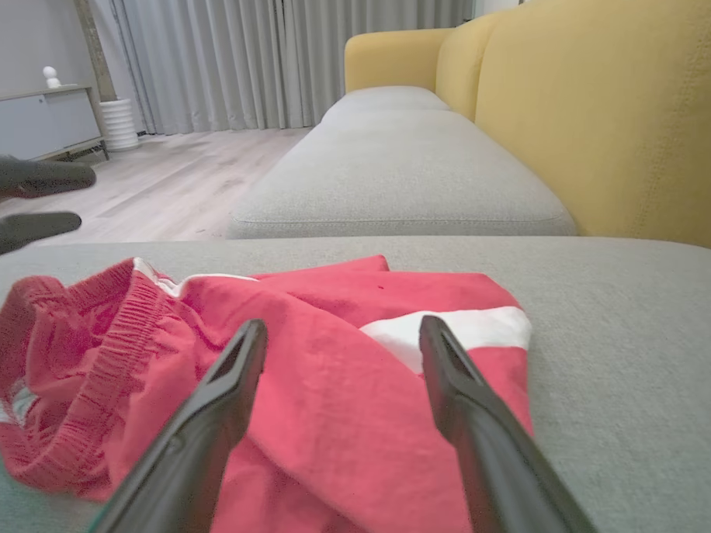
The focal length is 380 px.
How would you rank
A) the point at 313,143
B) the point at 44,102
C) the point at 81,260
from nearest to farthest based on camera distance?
the point at 81,260, the point at 313,143, the point at 44,102

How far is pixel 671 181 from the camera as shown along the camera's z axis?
19.14 inches

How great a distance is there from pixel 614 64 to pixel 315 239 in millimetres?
501

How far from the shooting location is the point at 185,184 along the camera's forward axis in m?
2.079

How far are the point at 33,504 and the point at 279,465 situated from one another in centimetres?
12.5

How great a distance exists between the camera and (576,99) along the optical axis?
26.33 inches

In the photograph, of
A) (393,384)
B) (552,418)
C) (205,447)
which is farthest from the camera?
(552,418)

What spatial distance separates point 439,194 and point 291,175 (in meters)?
0.277

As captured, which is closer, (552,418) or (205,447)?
(205,447)

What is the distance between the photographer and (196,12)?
327.9 centimetres

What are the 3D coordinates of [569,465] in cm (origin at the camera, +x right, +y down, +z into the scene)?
(9.7, 9.0, 16.9)

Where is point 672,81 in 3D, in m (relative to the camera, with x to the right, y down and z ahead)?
(0.365, -0.214, 0.460)

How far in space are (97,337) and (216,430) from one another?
19.6cm

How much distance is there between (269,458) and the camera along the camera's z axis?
0.137 meters

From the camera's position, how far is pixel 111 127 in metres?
2.892

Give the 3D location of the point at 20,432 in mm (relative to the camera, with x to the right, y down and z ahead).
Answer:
(-170, 84, 175)

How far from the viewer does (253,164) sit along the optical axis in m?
2.411

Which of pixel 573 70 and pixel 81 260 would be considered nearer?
pixel 81 260

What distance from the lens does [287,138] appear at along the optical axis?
313.9 cm

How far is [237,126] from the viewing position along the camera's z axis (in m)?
3.656

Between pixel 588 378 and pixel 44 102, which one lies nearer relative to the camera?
pixel 588 378

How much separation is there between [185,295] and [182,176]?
2255mm

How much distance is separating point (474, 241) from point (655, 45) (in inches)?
13.76
